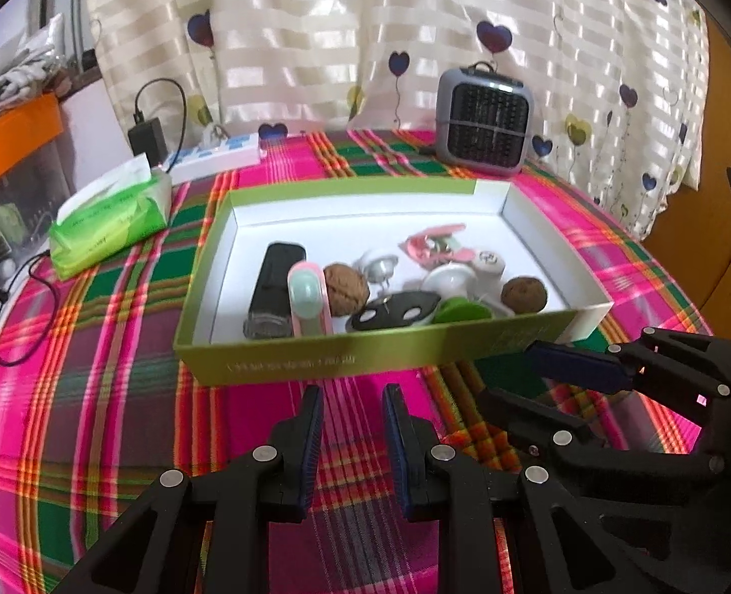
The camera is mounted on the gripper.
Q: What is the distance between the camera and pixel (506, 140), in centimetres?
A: I'd say 30.9 cm.
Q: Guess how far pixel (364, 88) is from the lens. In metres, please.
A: Roughly 0.396 m from the viewpoint.
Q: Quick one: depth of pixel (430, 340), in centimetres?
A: That's 13.5 cm.
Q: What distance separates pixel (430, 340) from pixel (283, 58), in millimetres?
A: ~432 mm
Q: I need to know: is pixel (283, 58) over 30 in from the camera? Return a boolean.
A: False
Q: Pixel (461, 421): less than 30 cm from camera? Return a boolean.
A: True
